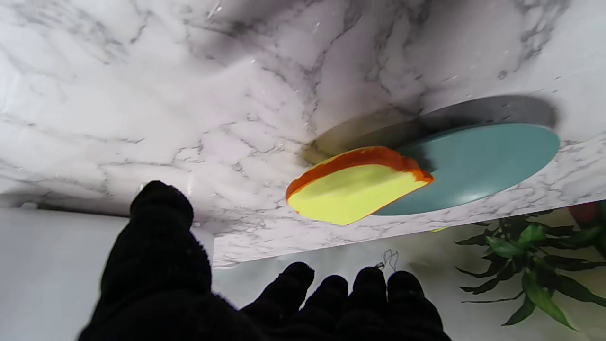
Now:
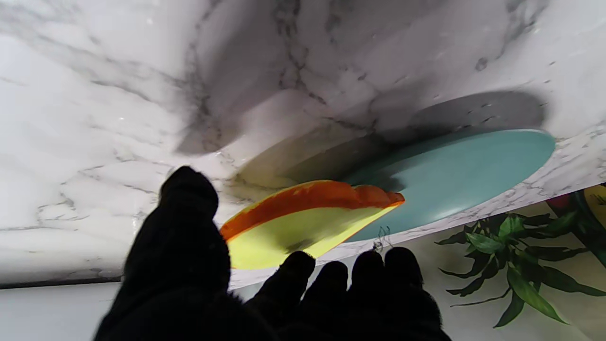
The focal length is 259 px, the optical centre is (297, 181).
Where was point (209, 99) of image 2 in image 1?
[319, 84]
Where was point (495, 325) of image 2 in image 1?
[504, 323]
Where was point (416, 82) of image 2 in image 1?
[454, 83]
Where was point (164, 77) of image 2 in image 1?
[300, 68]
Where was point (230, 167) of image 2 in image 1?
[311, 134]
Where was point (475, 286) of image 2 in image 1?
[488, 286]
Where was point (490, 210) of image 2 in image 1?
[510, 209]
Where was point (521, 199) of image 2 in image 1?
[541, 201]
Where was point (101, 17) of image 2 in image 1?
[285, 34]
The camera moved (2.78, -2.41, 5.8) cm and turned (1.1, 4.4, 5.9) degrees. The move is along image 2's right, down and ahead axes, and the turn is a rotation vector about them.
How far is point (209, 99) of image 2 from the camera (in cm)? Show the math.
Same point in image 1: (319, 84)
Lens distortion: small
Without the rotation = (319, 84) rotated by (-1.1, -4.4, -5.9) degrees = (289, 89)
Shift in x = 289 − 209 = 80 px
Pixels from centre = 289 − 297 = -8 px
Depth = (focal length × move right − pixels from centre × move ahead) ÷ shift = (259 × 2.78 − (-8) × 5.8) ÷ 80 = (720.02 − (-46.4)) ÷ 80 = 766.42 ÷ 80 = 9.6 cm
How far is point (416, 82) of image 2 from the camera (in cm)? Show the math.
Same point in image 1: (454, 83)
Lens distortion: small
Without the rotation = (454, 83) rotated by (-1.1, -4.4, -5.9) degrees = (417, 79)
Shift in y = 79 − 82 = -3 px, too small to triangulate
Depth ≈ 11.0 cm
